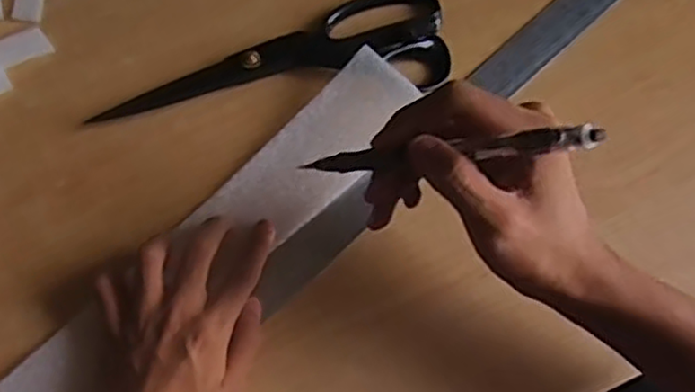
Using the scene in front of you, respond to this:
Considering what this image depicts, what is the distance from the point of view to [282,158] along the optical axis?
0.430m

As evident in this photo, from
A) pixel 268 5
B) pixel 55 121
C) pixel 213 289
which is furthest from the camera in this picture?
pixel 268 5

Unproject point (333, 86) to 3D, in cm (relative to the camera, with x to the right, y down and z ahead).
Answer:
(-1.2, -7.0, 43.9)

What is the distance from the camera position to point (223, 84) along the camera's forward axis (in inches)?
17.58

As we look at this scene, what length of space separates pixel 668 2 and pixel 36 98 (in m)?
0.429

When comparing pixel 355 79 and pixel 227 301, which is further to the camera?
pixel 355 79

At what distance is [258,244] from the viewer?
40.1 centimetres

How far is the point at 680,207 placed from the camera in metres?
0.452

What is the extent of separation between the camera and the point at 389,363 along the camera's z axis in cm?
39.6

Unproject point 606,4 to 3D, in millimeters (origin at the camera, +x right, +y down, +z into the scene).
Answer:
(165, -125, 498)

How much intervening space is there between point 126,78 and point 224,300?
184mm

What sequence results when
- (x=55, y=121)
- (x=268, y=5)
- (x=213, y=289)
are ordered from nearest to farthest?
1. (x=213, y=289)
2. (x=55, y=121)
3. (x=268, y=5)

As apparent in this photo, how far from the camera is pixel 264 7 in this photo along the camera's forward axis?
1.589 ft

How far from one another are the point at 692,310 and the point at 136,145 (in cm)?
32.5

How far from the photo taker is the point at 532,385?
1.302 ft

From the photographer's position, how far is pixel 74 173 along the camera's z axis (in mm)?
418

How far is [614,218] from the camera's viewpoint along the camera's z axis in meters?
0.444

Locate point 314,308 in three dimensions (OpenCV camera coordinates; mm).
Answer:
(-21, 68, 396)

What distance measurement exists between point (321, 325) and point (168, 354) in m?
0.096

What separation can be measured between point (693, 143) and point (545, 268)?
0.617 feet

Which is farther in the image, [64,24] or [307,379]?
[64,24]

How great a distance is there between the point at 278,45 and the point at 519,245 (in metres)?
0.225
